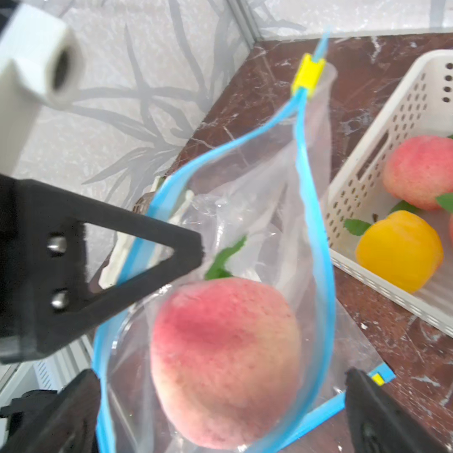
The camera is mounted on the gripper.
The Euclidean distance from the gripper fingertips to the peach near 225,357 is 0.025 meters.
